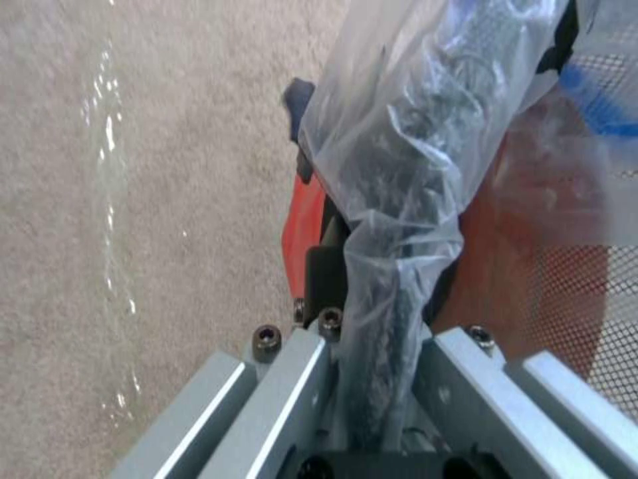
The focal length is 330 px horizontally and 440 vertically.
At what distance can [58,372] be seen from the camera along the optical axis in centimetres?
33.9

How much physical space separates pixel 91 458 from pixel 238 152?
29.0 centimetres

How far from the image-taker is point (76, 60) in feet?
1.227

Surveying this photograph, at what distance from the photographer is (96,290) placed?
0.357 metres

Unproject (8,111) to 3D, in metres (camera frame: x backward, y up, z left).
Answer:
(-0.356, 0.103, 0.344)

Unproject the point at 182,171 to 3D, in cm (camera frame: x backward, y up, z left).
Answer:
(-37.8, 5.6, 16.0)

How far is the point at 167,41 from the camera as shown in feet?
1.289

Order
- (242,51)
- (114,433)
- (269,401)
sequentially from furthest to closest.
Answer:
1. (242,51)
2. (114,433)
3. (269,401)

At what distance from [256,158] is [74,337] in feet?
0.814

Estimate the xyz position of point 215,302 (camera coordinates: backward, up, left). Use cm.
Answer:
(-36.9, -5.7, 11.8)

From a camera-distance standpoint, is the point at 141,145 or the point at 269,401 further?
the point at 141,145

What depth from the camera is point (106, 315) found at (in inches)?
14.05

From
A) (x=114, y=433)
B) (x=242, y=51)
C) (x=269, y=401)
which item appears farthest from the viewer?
(x=242, y=51)

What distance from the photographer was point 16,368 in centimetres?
32.4

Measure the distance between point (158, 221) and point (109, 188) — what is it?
2.48 inches

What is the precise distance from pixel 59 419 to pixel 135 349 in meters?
0.084

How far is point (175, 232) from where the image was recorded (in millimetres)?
371

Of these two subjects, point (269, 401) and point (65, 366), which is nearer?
point (269, 401)

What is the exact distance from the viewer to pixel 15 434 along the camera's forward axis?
0.311 metres

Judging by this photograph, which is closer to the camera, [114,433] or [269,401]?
[269,401]

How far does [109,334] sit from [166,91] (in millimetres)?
219

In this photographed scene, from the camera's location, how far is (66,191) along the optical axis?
358mm

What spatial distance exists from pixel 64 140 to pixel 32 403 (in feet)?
0.694
